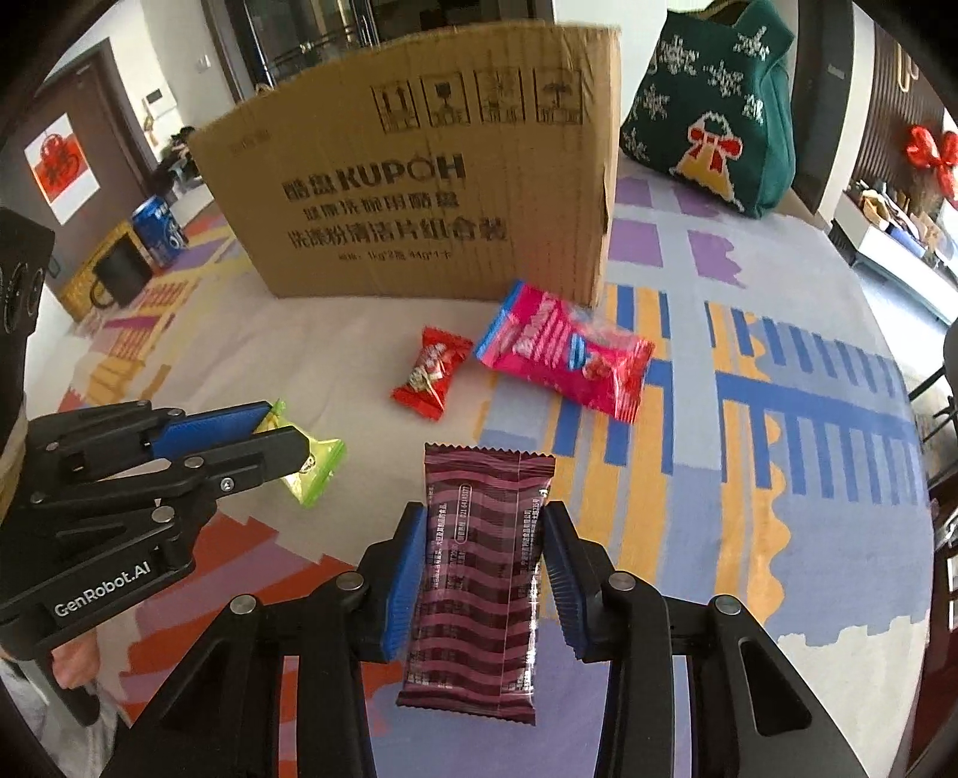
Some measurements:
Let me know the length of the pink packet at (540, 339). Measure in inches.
2.8
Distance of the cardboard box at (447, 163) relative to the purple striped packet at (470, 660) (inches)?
7.1
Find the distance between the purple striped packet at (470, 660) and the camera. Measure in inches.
3.4
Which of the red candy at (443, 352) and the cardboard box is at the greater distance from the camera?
red candy
